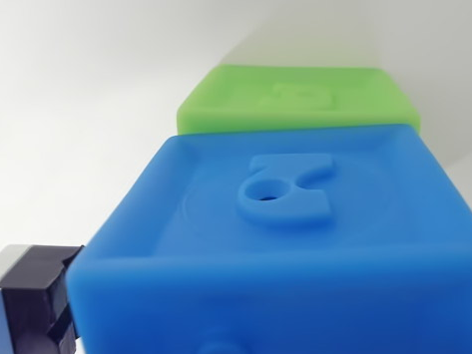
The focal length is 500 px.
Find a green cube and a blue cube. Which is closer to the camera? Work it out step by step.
Green cube: pixel (237, 98), depth ≈ 12.5 cm
Blue cube: pixel (324, 289), depth ≈ 6.5 cm
Comparison: 6.5 < 12.5
Answer: blue cube
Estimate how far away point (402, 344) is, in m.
0.068
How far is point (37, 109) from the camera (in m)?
0.166
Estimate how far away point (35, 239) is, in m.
0.180
